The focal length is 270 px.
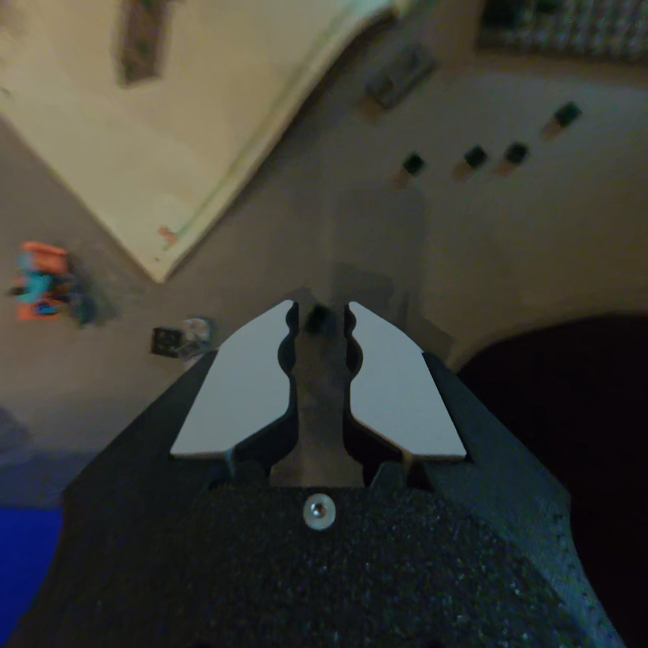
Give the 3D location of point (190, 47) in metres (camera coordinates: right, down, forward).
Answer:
(-0.069, -0.143, 0.140)

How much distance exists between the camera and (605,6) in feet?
0.414

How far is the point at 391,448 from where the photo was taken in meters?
0.064

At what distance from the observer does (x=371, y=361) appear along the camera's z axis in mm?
89

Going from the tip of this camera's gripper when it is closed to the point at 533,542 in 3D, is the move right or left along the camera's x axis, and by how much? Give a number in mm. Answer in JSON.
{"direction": "right", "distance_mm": 39}

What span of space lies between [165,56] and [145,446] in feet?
0.632

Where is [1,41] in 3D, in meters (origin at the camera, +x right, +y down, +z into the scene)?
(-0.191, -0.167, 0.161)

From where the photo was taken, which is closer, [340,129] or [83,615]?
[83,615]

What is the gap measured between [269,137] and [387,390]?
14.0 centimetres

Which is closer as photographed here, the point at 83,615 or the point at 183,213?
the point at 83,615

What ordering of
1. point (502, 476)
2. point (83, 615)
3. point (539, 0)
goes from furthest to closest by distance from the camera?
point (539, 0) → point (502, 476) → point (83, 615)

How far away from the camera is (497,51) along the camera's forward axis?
0.137m

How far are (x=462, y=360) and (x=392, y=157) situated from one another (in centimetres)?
11.6

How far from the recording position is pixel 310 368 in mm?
157

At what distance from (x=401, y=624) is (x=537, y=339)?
0.141 meters

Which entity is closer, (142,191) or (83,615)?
(83,615)

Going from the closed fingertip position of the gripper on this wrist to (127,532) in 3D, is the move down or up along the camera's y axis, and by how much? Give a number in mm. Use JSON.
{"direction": "down", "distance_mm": 47}

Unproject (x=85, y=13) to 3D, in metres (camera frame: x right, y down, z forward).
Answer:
(-0.130, -0.169, 0.148)

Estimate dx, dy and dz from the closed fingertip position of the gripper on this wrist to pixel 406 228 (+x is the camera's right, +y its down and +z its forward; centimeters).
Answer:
(4.6, -4.3, 0.3)

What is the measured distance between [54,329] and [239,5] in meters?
0.208

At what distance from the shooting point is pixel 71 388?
17.3 cm

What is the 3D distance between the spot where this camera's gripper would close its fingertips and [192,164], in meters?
0.108

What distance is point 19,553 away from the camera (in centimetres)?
13.9

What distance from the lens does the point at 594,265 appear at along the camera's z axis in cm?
13.7

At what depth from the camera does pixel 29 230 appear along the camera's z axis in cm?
17.0

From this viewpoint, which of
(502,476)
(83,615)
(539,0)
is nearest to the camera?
(83,615)

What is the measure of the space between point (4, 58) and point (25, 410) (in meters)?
0.215
